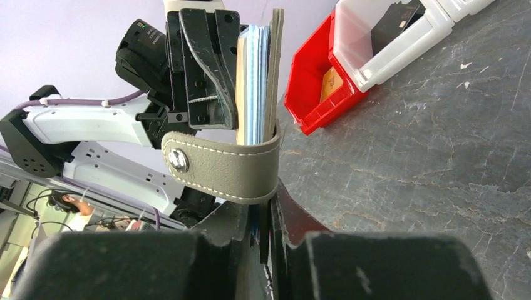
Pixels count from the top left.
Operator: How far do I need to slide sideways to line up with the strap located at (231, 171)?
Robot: 0.9 cm left
